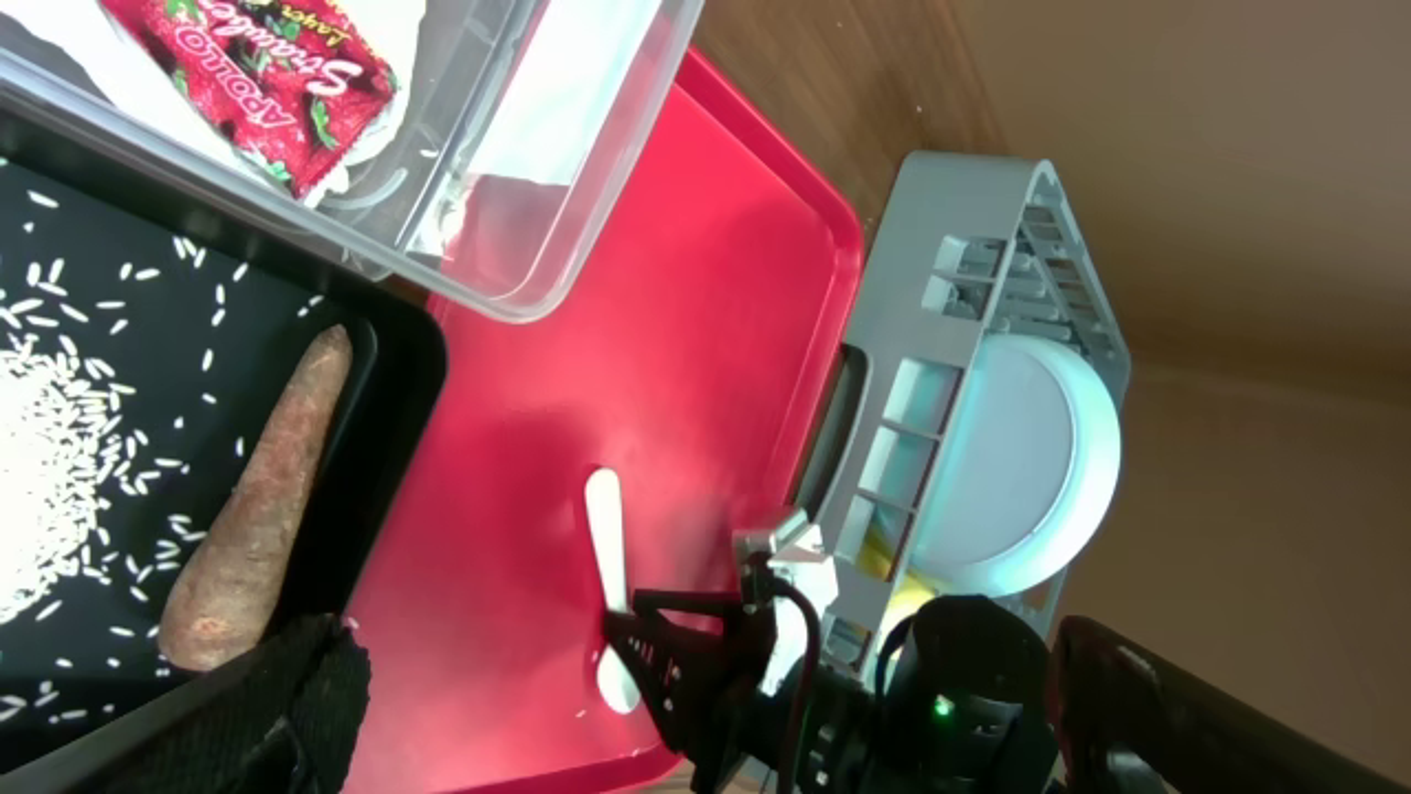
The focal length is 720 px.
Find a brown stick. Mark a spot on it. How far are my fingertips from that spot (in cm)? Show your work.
Where the fingertips would meet: at (699, 652), depth ≈ 9.5 cm
Brown stick: at (223, 598), depth ≈ 23.7 cm
Ahead = object depth - fingertip depth = 23.7 - 9.5 = 14.2 cm
Right of the fingertips ≈ -16.1 cm
Down from the fingertips ≈ 3.3 cm
Total distance = √(ahead² + right² + down²) = √(14.2² + (-16.1)² + 3.3²) = 21.7 cm
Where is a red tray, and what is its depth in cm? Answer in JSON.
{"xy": [658, 384], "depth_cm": 40.4}
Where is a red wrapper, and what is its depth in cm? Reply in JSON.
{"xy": [272, 65], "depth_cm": 21.5}
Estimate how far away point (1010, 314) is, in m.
0.702
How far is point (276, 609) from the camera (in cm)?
26.1
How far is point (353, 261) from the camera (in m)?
0.266
